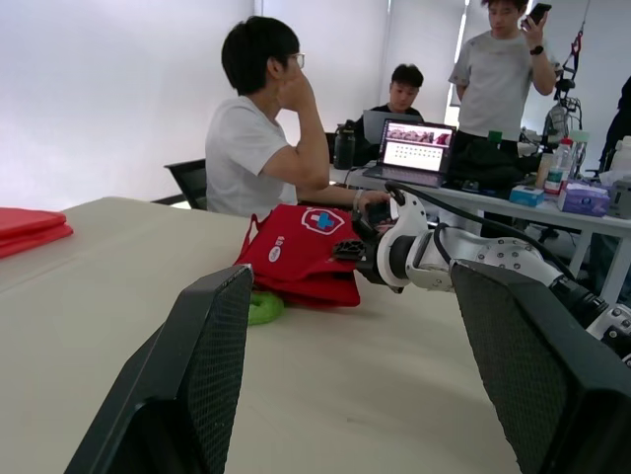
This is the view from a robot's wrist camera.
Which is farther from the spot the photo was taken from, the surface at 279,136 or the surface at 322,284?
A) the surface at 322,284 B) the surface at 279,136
B
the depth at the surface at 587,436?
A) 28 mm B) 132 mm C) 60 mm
C
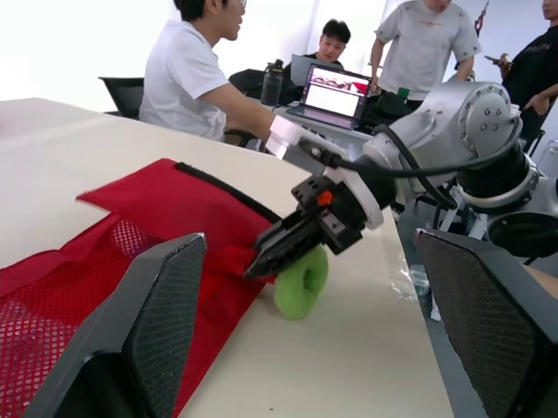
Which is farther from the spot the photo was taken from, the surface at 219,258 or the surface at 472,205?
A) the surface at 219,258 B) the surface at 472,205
B
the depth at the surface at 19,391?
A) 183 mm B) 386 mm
A
